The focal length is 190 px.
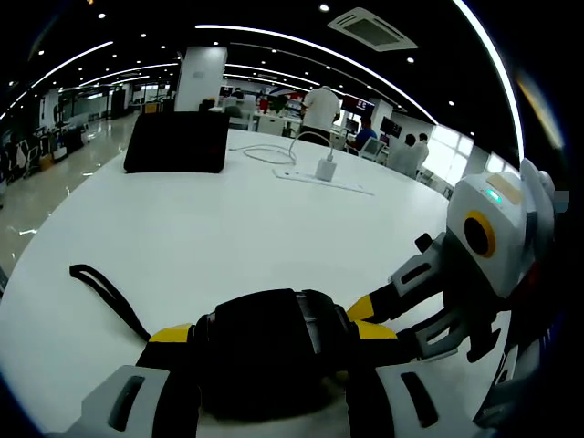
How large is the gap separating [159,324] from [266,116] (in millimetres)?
3306

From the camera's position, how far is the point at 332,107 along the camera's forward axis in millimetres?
2547

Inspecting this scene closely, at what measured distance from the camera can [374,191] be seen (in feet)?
1.789

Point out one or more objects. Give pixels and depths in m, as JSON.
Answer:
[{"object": "tape measure", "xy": [265, 360], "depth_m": 0.060}]

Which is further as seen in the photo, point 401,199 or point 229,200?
point 401,199

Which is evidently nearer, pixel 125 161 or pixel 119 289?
pixel 119 289

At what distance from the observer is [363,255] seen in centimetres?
26.2

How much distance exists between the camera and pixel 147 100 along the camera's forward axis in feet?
12.146

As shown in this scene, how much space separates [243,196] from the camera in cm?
31.8

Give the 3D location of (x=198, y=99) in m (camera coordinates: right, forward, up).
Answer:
(-2.198, 4.003, 3.589)

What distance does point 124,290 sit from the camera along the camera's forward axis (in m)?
0.134

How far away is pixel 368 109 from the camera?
10.379ft

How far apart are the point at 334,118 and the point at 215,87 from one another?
3.589 m

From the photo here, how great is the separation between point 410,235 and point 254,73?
21.689 ft

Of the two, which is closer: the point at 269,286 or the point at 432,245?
the point at 432,245

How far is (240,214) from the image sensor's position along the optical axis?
27.3cm

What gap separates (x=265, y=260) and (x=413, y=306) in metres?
0.158

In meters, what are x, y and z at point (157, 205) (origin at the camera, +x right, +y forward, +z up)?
(-0.182, 0.246, 0.039)
